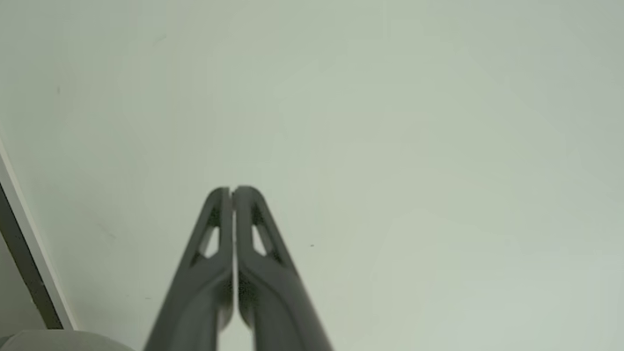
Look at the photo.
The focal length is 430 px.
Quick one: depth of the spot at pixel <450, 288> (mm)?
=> About 922 millimetres.
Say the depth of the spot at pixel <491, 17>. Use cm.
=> About 63.5 centimetres.
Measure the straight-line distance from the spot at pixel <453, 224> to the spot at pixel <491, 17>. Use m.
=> About 0.365 metres.
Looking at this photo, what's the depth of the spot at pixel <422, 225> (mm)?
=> About 827 millimetres.
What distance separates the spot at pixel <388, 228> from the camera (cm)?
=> About 82.1 centimetres.
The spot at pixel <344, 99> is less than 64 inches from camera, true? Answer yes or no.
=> Yes.
